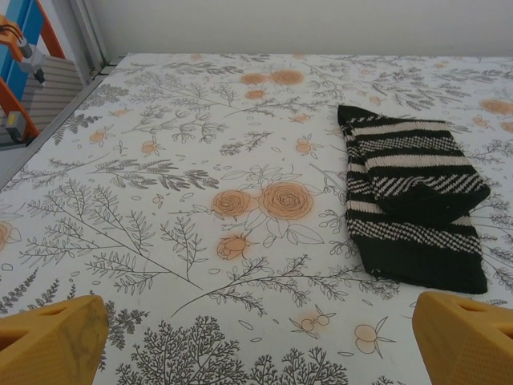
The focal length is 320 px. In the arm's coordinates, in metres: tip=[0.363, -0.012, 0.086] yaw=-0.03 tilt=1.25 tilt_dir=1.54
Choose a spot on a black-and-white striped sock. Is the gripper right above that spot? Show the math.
Black-and-white striped sock: at (409, 200)
Going straight down, the gripper lands: below the picture
Gap right in the picture ~ 0.104 m
Gap up in the picture ~ 0.110 m
Picture right, in the arm's axes = (cos(yaw), sin(yaw)) = (cos(-0.03), sin(-0.03)) = (1.000, -0.030)
Picture up, in the arm's axes = (-sin(yaw), cos(yaw)) = (0.030, 1.000)
Move = gap right * picture right + gap up * picture up = 0.104 * (1.000, -0.030) + 0.110 * (0.030, 1.000) = (0.107, 0.107) m
New position = tip + move = (0.363, -0.012) + (0.107, 0.107) = (0.470, 0.095) m
Distance to move = sqrt(0.107**2 + 0.107**2) = 0.151 m
Lined up (within 0.02 m)? 0.151 >= 0.02, so no
